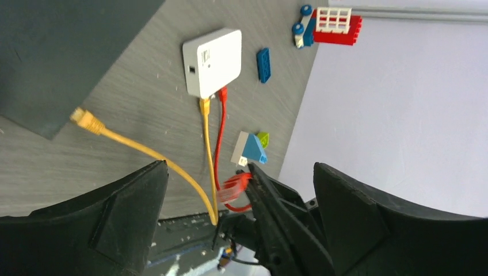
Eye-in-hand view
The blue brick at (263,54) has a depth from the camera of 18.4 inches.
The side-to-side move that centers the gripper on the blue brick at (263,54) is 1.5 inches to the right.
